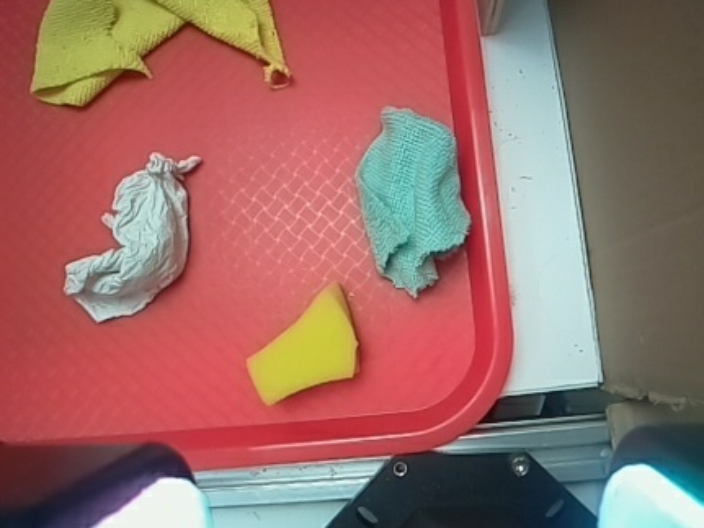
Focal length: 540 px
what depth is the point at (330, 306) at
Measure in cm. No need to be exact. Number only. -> 26
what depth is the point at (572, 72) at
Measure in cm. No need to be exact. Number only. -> 28
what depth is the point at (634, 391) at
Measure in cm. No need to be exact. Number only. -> 25
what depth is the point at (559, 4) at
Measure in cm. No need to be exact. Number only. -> 28
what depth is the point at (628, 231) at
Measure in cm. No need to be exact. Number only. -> 24
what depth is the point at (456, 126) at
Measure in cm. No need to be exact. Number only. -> 29
